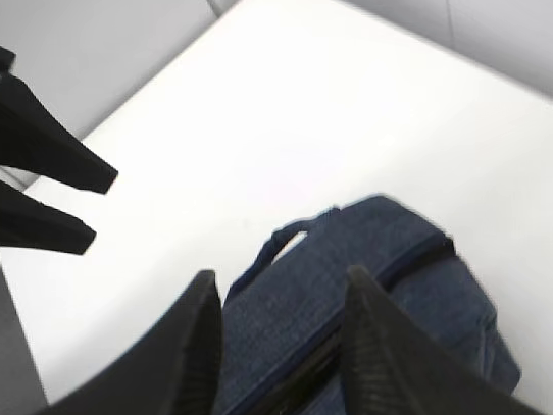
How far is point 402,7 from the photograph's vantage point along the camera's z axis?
66.5 cm

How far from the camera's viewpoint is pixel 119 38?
2.520 feet

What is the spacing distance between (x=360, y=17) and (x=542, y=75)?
0.835 ft

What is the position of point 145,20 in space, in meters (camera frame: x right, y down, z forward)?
(-0.203, -0.289, 0.776)

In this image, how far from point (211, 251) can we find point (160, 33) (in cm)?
41.1

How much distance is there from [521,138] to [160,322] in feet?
1.578

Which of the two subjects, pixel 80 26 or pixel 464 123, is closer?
pixel 464 123

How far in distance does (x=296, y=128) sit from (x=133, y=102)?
12.92 inches

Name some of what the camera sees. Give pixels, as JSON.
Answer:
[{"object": "bag", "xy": [424, 299]}]

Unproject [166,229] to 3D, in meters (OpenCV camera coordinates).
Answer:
(-0.137, 0.028, 0.630)

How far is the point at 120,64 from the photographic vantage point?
2.596 feet

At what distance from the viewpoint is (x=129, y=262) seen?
629 mm

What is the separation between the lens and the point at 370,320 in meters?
0.091

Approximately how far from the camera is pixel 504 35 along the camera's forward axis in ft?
1.745

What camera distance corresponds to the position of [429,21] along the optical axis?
63.7 centimetres

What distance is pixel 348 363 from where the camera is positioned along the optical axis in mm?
106

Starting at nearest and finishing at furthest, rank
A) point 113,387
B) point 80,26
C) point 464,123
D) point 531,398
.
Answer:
point 113,387 < point 531,398 < point 464,123 < point 80,26

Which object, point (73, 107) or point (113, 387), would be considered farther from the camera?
point (73, 107)
